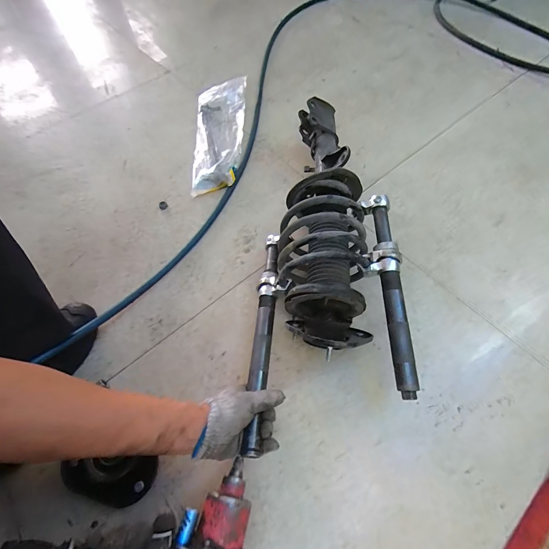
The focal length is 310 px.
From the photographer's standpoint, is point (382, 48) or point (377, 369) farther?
point (382, 48)

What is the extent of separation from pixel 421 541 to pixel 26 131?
131.1cm

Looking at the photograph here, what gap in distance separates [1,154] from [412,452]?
122.8 cm

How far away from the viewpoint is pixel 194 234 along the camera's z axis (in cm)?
70.1

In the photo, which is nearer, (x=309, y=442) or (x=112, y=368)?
(x=309, y=442)

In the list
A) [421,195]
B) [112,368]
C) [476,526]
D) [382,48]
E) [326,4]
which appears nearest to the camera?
[476,526]

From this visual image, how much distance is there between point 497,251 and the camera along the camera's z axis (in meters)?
0.651

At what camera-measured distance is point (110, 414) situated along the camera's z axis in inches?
12.90

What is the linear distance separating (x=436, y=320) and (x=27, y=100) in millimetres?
1316

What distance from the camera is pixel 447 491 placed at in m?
0.455

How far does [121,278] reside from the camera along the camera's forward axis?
64.2cm

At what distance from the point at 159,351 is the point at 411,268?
52.9cm

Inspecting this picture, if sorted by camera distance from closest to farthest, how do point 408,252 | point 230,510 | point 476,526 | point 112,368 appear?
1. point 230,510
2. point 476,526
3. point 112,368
4. point 408,252

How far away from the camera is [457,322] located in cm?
58.3

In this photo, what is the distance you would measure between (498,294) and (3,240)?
0.821 m

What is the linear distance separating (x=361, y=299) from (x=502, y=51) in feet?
3.914

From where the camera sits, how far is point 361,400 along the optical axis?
1.695 feet

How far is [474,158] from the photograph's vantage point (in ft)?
2.579

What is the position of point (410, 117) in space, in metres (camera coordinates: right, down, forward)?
(0.394, -0.455, 0.893)

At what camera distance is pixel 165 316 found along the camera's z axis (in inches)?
24.01

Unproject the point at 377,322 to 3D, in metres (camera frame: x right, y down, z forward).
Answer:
(0.195, 0.091, 0.582)

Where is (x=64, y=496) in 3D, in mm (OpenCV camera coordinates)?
(-346, 365, 506)

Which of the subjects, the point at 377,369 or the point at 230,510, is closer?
the point at 230,510
